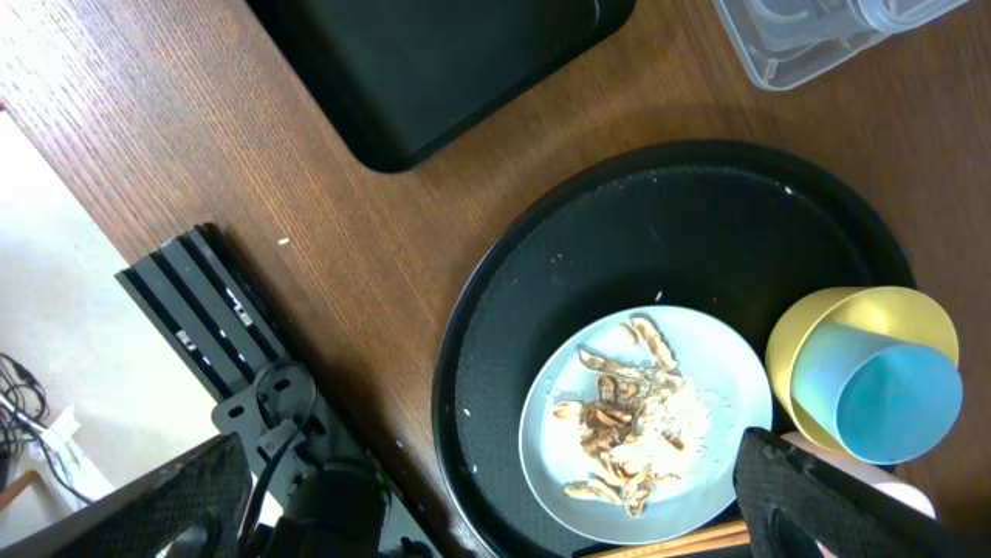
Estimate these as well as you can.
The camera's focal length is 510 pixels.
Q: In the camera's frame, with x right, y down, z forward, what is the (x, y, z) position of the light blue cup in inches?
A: [9.8, 2.6, 12.9]
